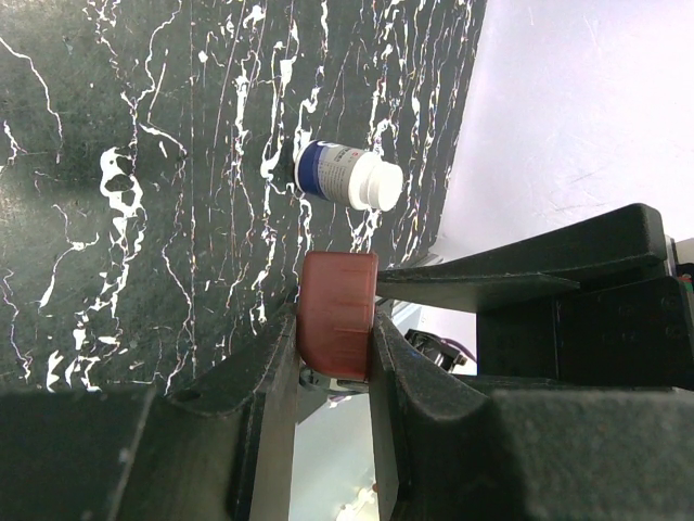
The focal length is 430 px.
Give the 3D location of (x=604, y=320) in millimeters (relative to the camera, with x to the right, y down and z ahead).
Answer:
(104, 22, 164)

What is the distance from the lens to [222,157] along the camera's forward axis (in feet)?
1.023

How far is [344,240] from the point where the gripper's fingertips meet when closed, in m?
0.351

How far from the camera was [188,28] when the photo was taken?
0.257 metres

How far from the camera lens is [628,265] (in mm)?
152

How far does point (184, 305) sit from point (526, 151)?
22.61 inches

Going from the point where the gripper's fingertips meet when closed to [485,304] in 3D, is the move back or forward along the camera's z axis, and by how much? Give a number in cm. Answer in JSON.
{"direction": "forward", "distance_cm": 5.6}

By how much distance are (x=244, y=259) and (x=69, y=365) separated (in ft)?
0.494

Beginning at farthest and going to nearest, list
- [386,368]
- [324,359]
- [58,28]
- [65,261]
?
1. [65,261]
2. [58,28]
3. [324,359]
4. [386,368]

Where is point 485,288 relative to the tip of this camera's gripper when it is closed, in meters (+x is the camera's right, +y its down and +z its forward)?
(0.064, -0.008, 0.030)

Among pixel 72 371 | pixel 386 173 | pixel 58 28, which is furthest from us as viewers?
pixel 386 173

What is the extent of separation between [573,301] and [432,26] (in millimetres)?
442

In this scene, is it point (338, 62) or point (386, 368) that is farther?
point (338, 62)

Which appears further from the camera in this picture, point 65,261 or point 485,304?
point 65,261

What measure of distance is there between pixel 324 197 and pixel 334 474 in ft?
1.829

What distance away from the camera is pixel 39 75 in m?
0.203

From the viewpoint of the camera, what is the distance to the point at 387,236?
0.590 m

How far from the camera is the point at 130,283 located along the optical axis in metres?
0.282

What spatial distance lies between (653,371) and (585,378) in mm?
25

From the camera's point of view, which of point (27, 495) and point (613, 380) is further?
point (613, 380)

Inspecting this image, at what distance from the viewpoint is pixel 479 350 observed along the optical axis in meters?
0.221

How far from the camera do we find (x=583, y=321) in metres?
0.172

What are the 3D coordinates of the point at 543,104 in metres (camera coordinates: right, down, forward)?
(0.308, -0.239, 0.633)

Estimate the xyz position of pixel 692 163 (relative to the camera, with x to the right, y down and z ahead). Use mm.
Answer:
(472, -134, 560)

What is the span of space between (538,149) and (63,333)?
0.660 m

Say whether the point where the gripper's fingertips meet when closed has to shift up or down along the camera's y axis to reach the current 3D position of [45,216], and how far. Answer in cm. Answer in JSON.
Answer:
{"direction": "up", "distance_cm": 4.4}

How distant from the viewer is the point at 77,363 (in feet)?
0.879
